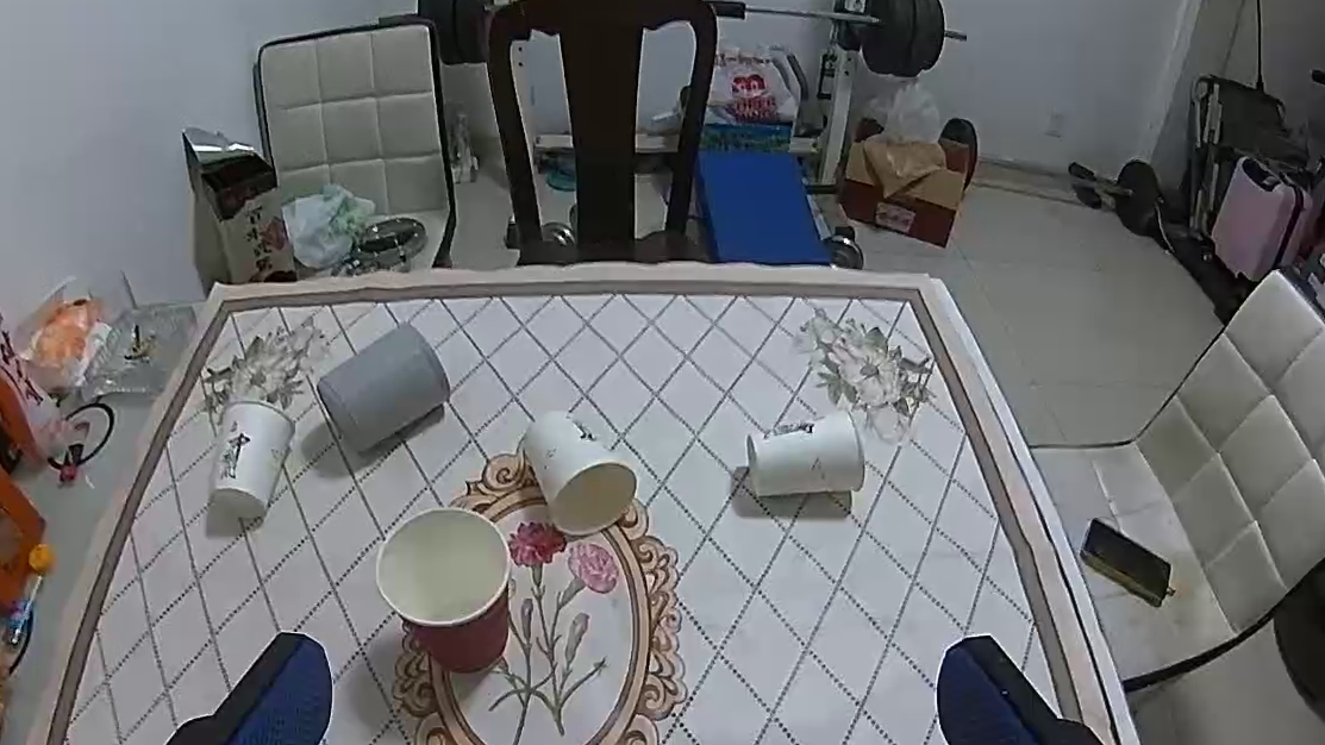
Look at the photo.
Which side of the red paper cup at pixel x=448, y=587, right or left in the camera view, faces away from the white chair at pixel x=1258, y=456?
left

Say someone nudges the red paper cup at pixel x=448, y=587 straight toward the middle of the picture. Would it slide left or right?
right

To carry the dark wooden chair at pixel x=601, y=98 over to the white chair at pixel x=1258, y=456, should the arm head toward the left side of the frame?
no

